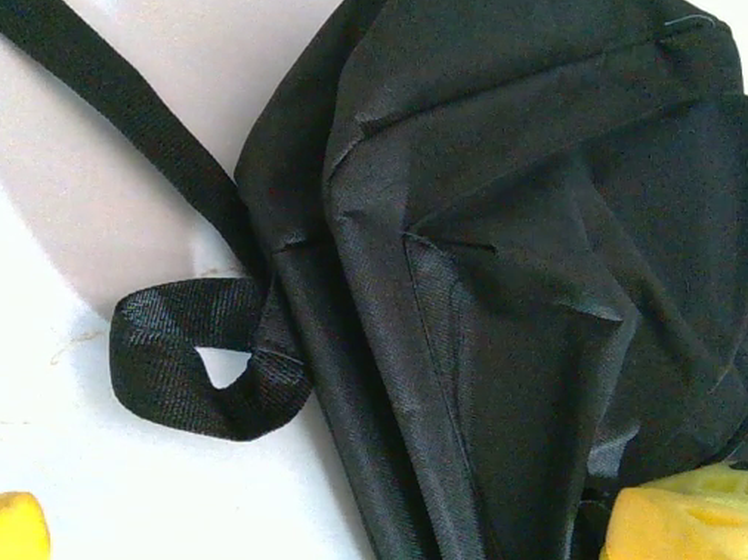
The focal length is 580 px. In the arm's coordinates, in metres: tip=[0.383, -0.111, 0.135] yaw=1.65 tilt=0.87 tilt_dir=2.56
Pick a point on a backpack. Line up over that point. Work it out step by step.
Backpack: pixel (495, 210)
Spot straight below the gripper: (119, 465)
Gap right in the picture: about 0.100 m
Gap up in the picture: about 0.082 m
Picture right, in the arm's axes = (cos(yaw), sin(yaw)) = (cos(1.65), sin(1.65)) = (-0.079, 0.997)
Picture up, in the arm's axes = (-sin(yaw), cos(yaw)) = (-0.997, -0.079)
Move = gap right * picture right + gap up * picture up = 0.100 * (-0.079, 0.997) + 0.082 * (-0.997, -0.079) = (-0.090, 0.093) m
Target = tip + move = (0.383, -0.111) + (-0.090, 0.093) = (0.293, -0.018) m
Distance to move = sqrt((-0.090)^2 + 0.093^2) = 0.129 m
Lined up before the move (within 0.02 m)? 0.129 >= 0.02, so no
